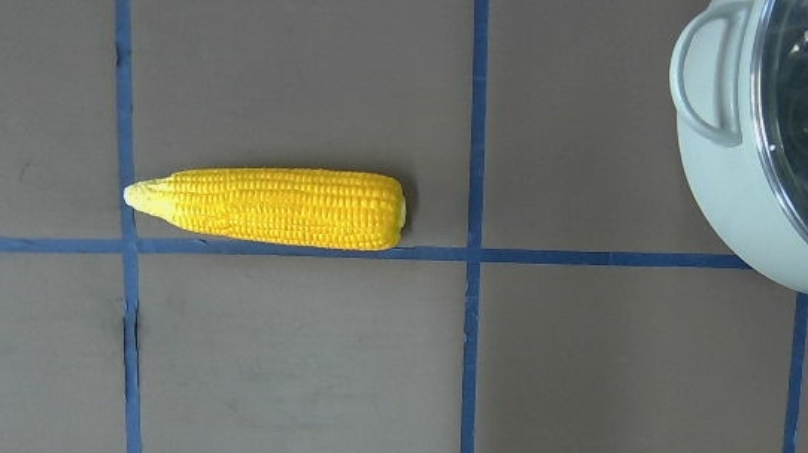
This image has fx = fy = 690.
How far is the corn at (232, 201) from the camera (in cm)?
45.5
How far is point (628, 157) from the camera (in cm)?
48.4
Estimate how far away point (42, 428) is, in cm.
49.5
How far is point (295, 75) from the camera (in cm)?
47.2
